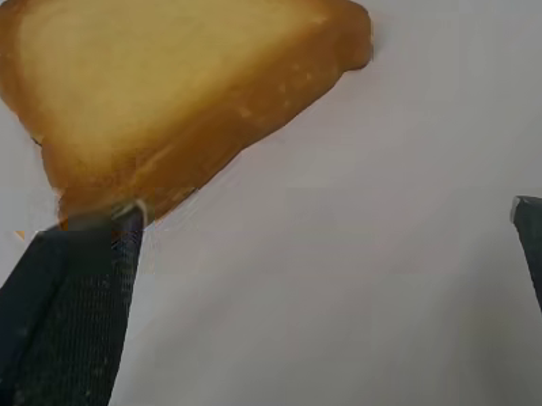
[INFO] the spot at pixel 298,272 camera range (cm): 14.2
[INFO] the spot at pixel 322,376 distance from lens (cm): 12.5
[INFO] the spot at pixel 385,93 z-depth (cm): 16.7
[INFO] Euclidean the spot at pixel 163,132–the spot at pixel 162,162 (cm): 0.9
